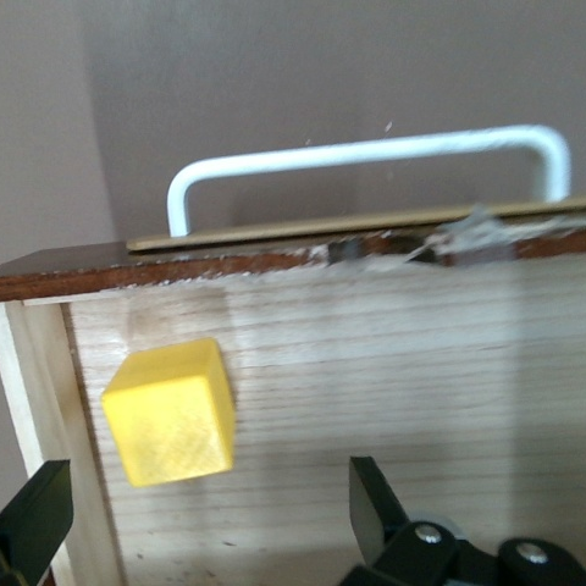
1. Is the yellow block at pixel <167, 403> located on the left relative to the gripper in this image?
Yep.
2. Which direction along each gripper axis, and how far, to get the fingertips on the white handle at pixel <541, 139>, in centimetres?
Move 14.6 cm right, 12.3 cm up and 6.1 cm forward.
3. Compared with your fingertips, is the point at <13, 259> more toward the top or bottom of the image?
The point at <13, 259> is closer to the top edge than the fingertips.
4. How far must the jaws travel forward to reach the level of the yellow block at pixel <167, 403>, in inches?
1.3 in in the pointing direction.
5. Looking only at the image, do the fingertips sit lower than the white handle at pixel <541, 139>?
Yep.
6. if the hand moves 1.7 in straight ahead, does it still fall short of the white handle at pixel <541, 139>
Yep.
